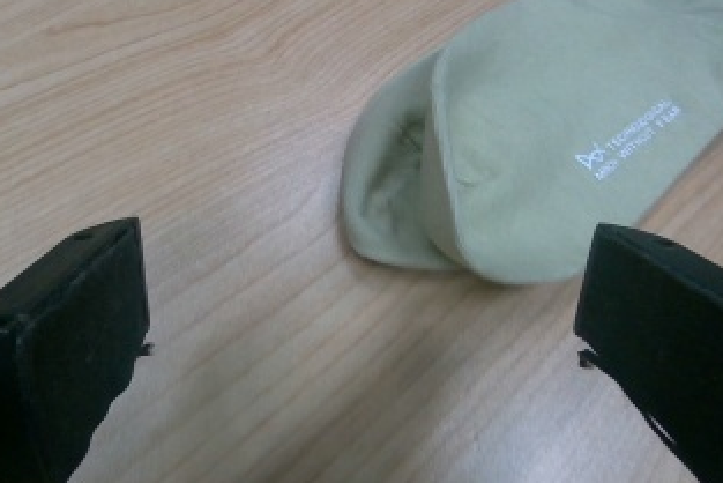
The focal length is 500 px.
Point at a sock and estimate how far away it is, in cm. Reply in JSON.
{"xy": [592, 82], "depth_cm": 16.3}
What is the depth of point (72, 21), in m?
0.163
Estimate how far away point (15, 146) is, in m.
0.141
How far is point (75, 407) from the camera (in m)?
0.071
